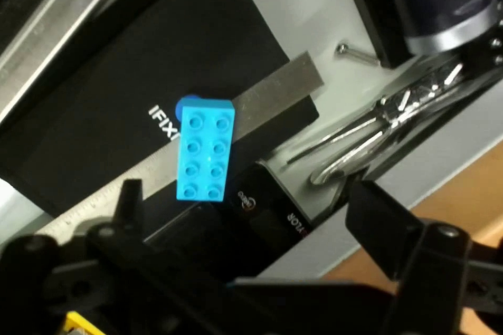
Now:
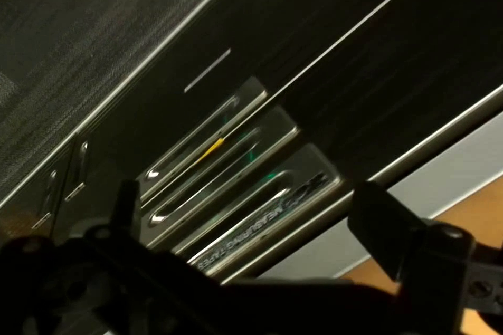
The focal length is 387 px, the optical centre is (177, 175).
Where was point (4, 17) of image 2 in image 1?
hidden
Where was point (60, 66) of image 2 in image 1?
hidden
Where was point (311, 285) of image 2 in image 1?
on the gripper
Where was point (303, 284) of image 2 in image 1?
on the gripper
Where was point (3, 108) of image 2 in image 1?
hidden
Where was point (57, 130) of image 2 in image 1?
hidden
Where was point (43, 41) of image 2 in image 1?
hidden
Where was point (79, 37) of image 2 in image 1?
hidden
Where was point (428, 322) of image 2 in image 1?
on the gripper
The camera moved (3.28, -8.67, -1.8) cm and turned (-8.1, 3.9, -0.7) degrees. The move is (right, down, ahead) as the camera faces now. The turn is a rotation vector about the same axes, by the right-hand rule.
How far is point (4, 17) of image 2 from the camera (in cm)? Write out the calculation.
Match in image 1: hidden, so can't triangulate
Depth ≈ 106.5 cm
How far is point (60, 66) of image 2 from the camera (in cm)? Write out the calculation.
Match in image 1: hidden, so can't triangulate
Depth ≈ 114.2 cm
